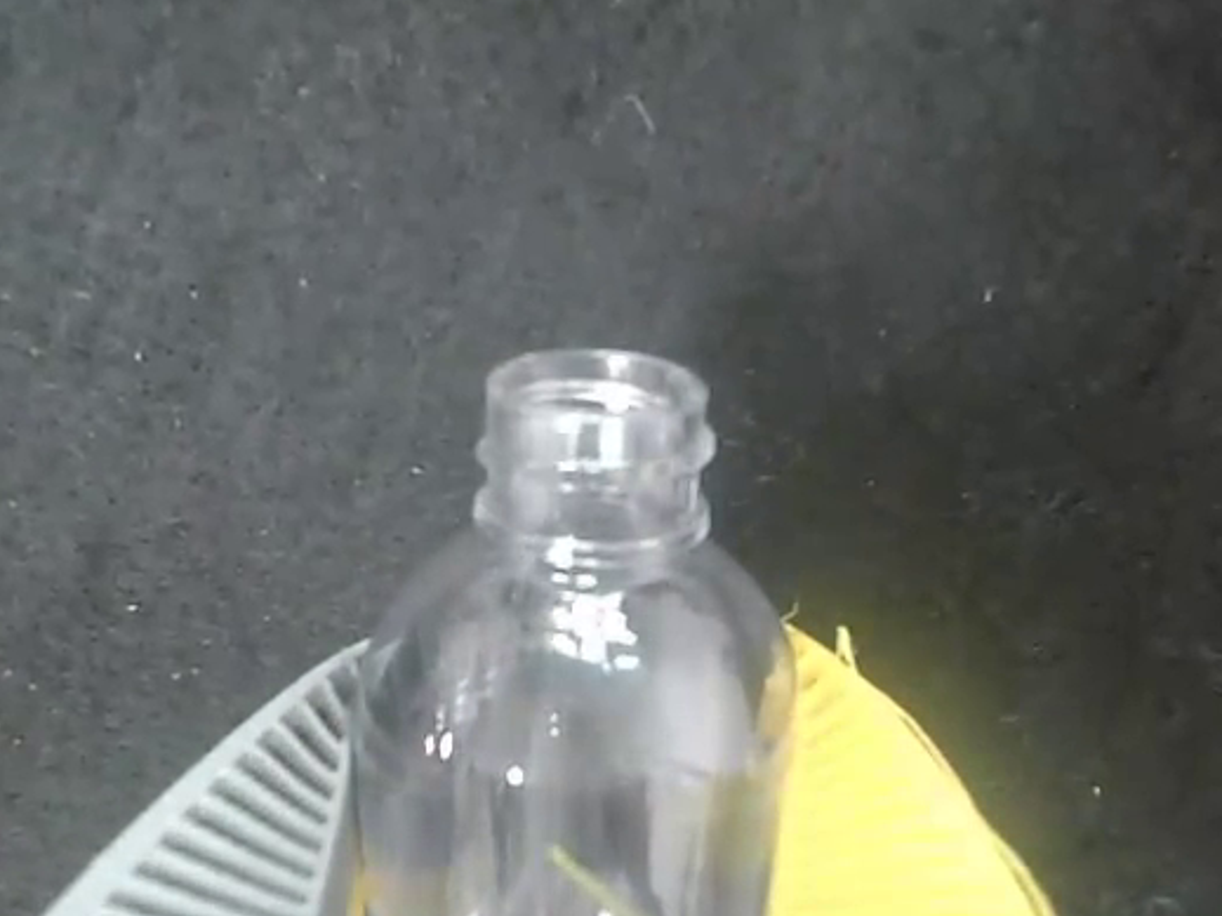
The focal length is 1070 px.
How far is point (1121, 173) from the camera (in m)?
0.122
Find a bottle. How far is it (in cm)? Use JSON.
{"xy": [573, 733], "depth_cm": 9.7}
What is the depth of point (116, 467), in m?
0.140
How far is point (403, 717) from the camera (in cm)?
10.4
